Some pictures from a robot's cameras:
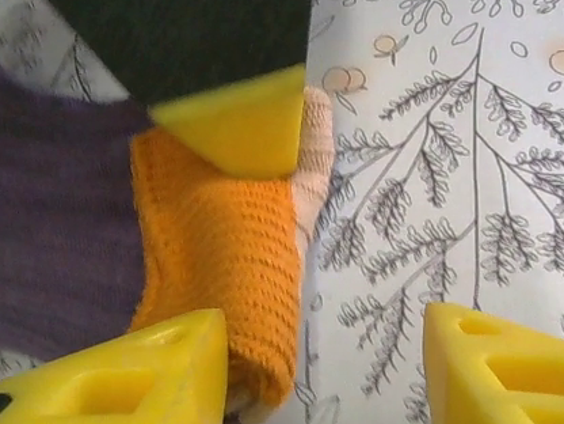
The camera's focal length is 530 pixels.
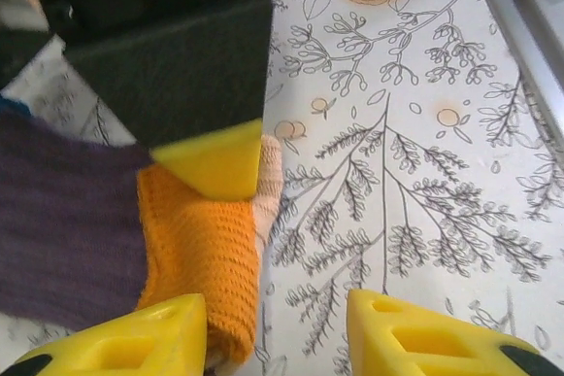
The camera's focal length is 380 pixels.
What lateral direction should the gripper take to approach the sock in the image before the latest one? left
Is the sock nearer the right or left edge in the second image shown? left
